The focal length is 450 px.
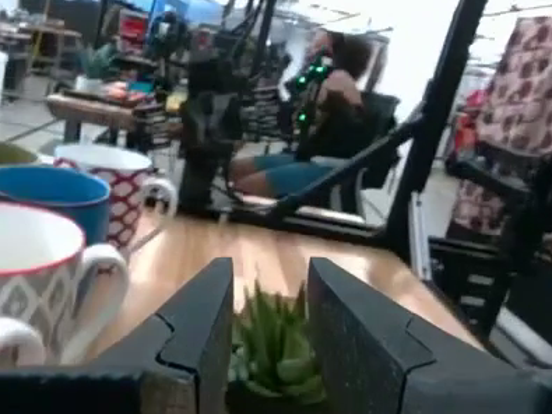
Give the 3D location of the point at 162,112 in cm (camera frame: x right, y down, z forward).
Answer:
(-15.3, -12.7, 59.5)

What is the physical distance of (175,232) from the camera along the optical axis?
668mm

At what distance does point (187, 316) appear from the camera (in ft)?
0.24

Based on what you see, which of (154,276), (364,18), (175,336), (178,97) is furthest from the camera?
(364,18)

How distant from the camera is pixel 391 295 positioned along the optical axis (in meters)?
0.64

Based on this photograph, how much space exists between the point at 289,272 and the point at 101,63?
5.843 ft

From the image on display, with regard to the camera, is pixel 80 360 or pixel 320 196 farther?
pixel 320 196

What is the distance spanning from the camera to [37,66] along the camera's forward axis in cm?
426.5

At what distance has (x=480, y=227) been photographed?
296.5cm

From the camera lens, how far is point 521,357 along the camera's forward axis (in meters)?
2.48

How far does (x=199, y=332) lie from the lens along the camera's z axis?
6.8 cm

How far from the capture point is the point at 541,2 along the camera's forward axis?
3463mm

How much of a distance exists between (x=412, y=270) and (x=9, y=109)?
185.73 inches

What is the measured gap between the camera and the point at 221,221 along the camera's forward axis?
760 millimetres

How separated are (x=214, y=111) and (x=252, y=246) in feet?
0.73

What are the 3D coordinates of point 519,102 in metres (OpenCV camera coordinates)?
(1.447, -0.625, 2.825)

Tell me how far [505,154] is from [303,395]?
0.77m

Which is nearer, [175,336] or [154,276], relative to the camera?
[175,336]

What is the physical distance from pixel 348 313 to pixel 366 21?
13.992 ft

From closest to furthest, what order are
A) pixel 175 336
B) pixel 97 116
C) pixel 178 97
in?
pixel 175 336
pixel 178 97
pixel 97 116

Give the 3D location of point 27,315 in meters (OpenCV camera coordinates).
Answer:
(-0.111, 0.049, 0.193)

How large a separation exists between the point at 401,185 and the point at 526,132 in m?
2.33

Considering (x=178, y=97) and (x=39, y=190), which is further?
(x=178, y=97)
